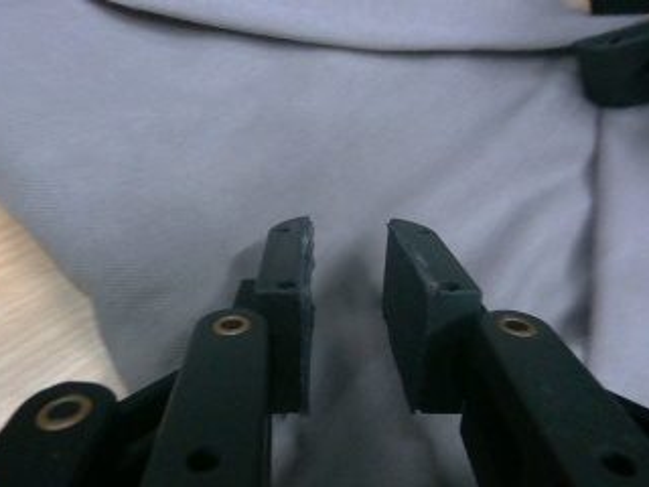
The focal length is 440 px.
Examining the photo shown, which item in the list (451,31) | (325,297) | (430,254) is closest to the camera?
(430,254)

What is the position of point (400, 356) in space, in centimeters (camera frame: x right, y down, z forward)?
(1.5, 2.2, 8.7)

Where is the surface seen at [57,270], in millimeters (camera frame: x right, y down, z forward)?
(-68, 7, 109)

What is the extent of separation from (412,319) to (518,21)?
0.457 ft

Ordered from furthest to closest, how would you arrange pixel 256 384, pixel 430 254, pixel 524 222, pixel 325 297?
1. pixel 524 222
2. pixel 325 297
3. pixel 430 254
4. pixel 256 384

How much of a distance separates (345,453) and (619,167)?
0.128 meters

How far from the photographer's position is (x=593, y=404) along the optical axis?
5.4cm

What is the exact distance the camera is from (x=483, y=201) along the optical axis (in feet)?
0.439

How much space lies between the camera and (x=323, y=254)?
10.6cm

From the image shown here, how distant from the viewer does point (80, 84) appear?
0.130m

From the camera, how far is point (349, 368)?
101 millimetres

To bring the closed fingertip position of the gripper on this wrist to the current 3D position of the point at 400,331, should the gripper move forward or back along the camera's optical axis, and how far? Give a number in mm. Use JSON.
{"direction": "back", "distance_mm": 27}

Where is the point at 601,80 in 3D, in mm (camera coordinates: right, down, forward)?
(88, -52, 142)

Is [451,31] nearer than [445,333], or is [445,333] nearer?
[445,333]

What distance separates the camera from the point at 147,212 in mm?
101

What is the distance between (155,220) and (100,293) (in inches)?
0.92

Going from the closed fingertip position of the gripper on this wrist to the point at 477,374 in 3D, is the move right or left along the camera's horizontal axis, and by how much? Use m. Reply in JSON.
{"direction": "right", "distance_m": 0.019}

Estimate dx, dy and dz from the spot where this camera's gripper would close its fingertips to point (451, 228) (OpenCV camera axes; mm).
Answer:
(28, -12, 3)

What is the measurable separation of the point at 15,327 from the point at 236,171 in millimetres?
65

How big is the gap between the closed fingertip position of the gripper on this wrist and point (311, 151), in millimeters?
35

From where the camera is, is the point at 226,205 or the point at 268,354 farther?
the point at 226,205

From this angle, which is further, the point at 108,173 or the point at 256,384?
the point at 108,173

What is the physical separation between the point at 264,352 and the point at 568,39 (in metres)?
0.164

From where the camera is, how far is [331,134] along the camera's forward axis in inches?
5.06

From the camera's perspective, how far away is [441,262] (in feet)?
0.261

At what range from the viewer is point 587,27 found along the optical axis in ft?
0.537

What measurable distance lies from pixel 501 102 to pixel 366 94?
49 millimetres
